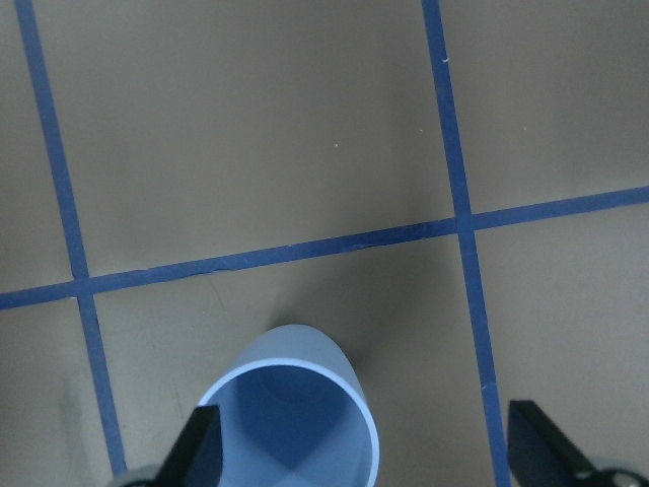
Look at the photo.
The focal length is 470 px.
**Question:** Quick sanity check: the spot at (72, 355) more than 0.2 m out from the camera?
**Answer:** Yes.

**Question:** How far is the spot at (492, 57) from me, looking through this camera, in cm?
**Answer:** The camera is 27.4 cm from the spot at (492, 57).

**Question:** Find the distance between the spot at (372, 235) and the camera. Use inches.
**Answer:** That's 11.1 in.

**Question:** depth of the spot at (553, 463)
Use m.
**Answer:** The camera is 0.116 m from the spot at (553, 463).

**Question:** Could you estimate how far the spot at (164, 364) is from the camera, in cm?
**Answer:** I'd say 28.8 cm.

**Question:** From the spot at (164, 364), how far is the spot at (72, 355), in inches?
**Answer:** It's about 2.2 in.

